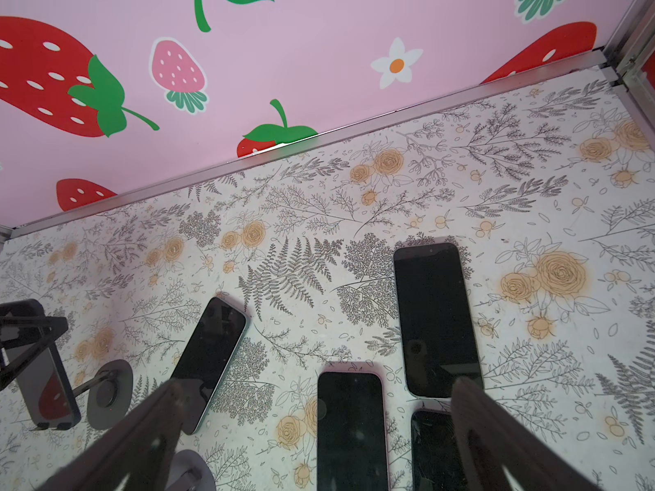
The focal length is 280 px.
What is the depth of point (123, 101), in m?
0.390
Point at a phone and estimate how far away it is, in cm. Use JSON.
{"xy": [350, 410], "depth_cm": 28.6}
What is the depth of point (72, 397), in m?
0.320
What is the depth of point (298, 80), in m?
0.376
